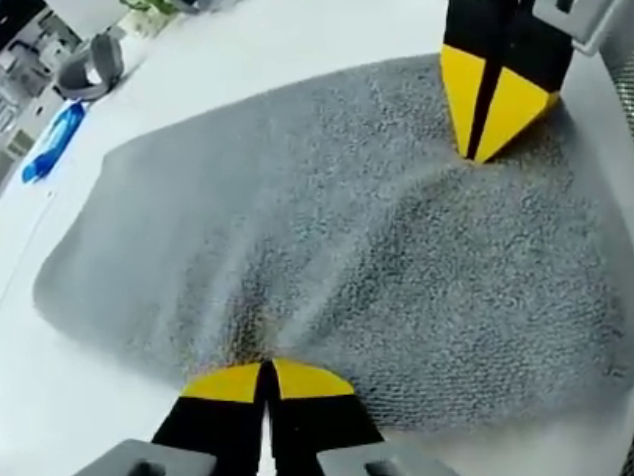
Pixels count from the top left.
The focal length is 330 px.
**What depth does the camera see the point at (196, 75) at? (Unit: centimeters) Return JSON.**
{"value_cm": 31}

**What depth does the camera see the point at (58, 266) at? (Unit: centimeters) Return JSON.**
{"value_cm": 22}

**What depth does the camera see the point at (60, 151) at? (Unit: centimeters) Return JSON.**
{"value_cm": 44}

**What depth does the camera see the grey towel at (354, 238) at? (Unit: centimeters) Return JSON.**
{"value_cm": 13}

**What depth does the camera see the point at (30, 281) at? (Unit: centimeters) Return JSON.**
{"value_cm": 27}

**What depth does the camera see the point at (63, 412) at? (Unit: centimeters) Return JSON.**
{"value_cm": 16}

